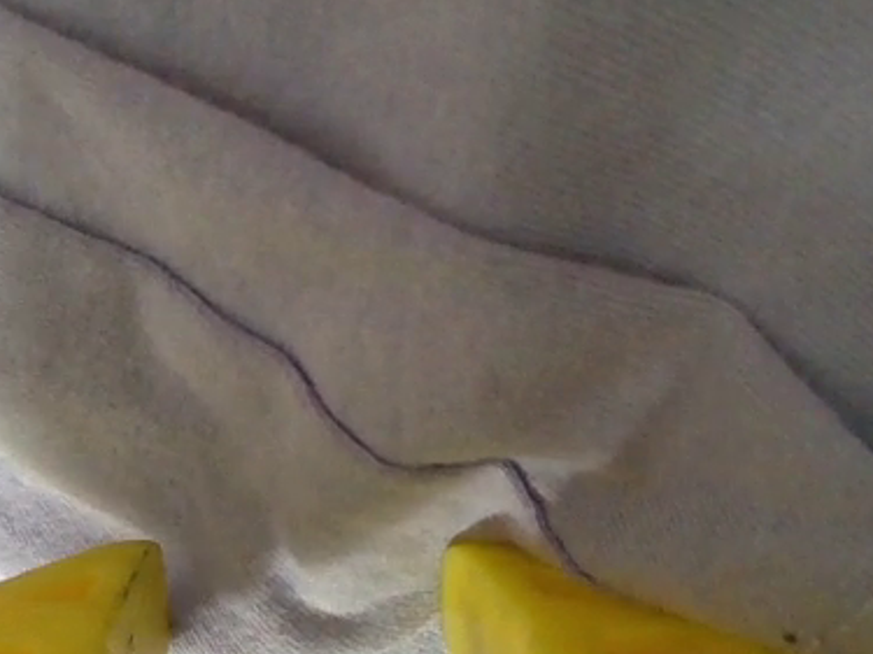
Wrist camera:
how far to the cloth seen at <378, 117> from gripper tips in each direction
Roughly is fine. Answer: Right 0 cm; up 5 cm; back 0 cm
